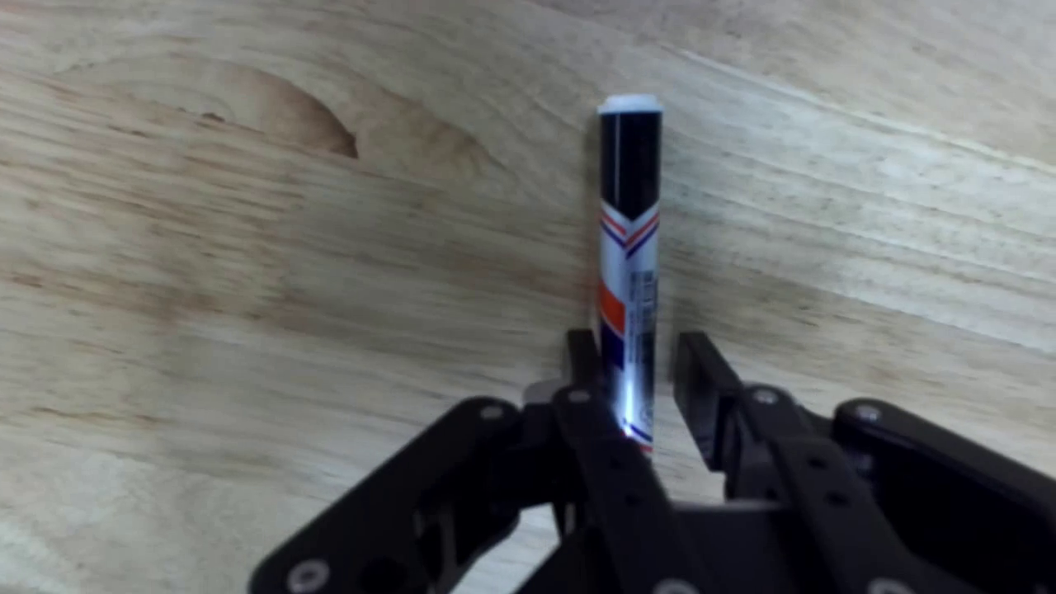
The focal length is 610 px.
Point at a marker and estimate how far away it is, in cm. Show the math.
Pixel: (629, 112)
Endpoints: (601, 273), (657, 273)
Size in pixels = 657 - 601 = 56 px
Actual size: about 1.5 cm
Distance from the camera = focal length * actual size / size in pixels = 610 * 1.5 / 56 = 16.3 cm
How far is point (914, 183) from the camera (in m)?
0.171
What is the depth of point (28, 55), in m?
0.153
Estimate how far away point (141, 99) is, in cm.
15.6
